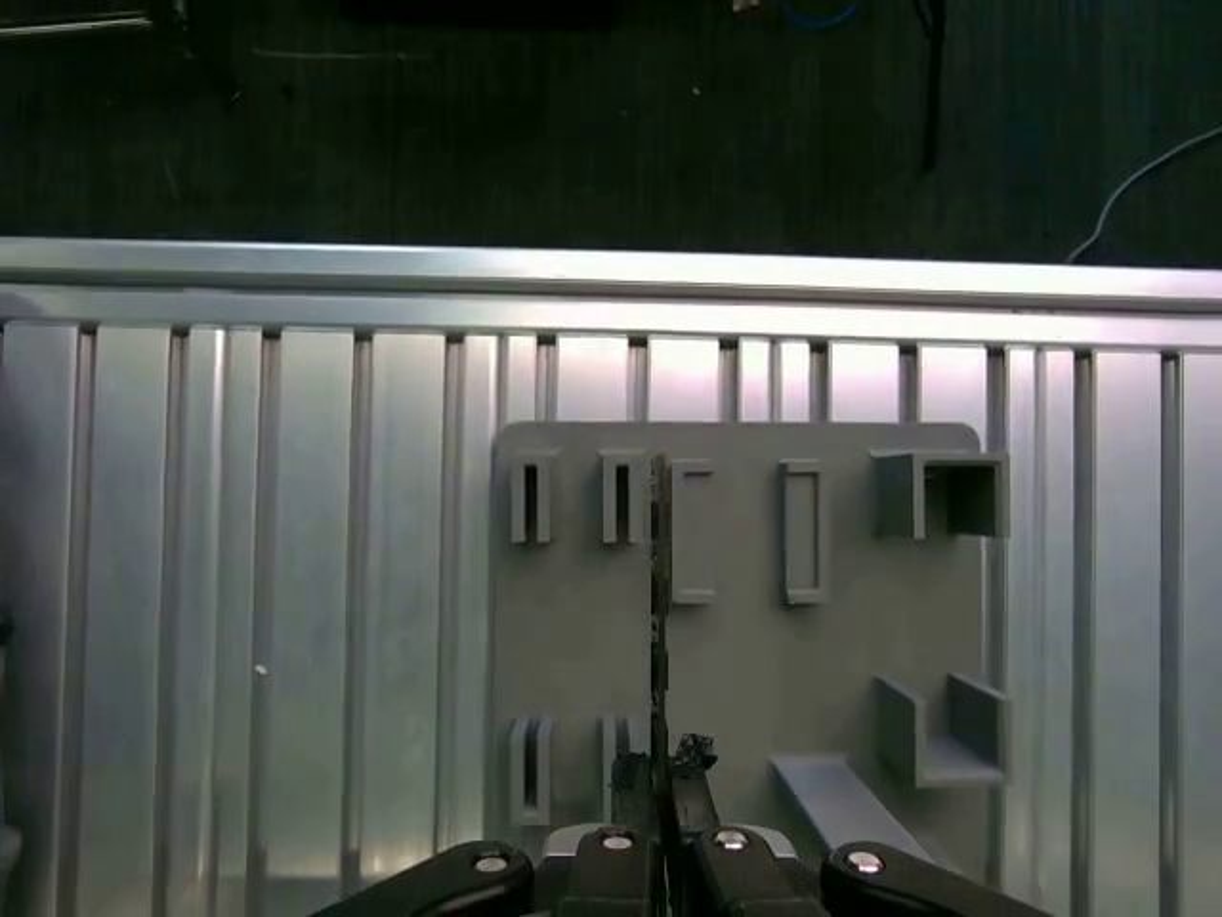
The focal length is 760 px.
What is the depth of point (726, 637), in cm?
32.0
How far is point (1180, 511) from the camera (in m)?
0.333
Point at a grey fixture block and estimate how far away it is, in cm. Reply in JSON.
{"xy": [948, 482], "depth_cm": 32.1}
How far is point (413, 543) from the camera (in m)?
0.323
